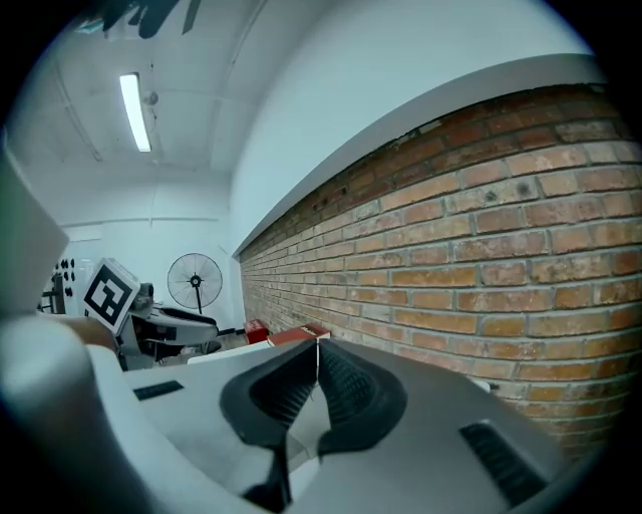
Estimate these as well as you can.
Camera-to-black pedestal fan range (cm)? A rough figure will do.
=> Around 172 centimetres.
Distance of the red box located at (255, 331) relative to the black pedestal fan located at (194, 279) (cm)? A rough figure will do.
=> About 128 centimetres apart.
